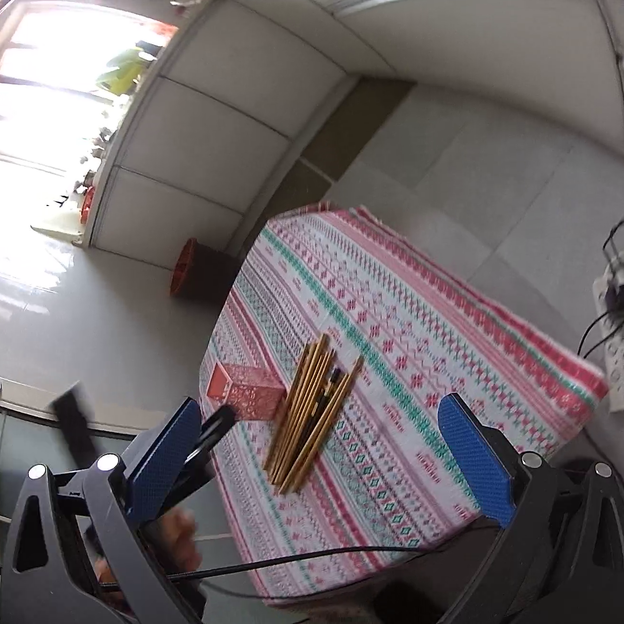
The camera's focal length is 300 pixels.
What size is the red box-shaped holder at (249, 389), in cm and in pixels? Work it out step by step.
Real size: about 13.2 cm
Edges: (206, 386), (284, 399)
Size in pixels = sqrt((284 - 206)^2 + (399 - 386)^2) = 79 px
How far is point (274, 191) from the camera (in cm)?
122.3
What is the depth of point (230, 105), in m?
0.87
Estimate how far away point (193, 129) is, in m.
0.88
